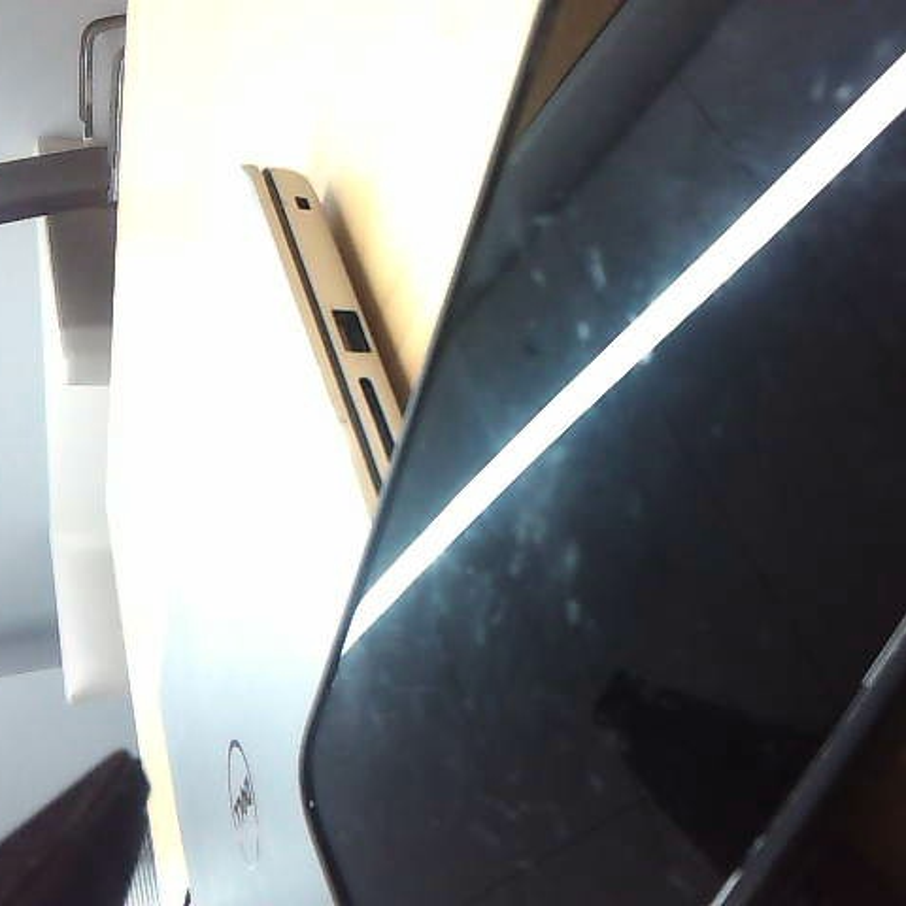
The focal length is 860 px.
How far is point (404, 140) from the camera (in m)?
0.18
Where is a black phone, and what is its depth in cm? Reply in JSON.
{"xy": [772, 359], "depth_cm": 8.4}
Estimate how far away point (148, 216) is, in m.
0.45
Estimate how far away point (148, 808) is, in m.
0.61
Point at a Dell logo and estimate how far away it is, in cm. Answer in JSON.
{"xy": [240, 788], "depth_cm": 25.8}
